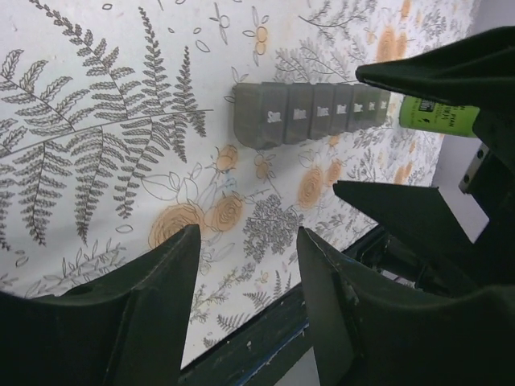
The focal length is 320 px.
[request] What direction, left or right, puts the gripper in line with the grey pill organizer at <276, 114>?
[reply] Right.
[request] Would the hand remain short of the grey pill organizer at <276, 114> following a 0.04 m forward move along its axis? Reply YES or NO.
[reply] YES.
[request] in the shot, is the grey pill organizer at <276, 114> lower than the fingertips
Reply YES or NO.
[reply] NO.
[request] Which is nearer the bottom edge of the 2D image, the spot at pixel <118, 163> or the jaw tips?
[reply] The jaw tips.
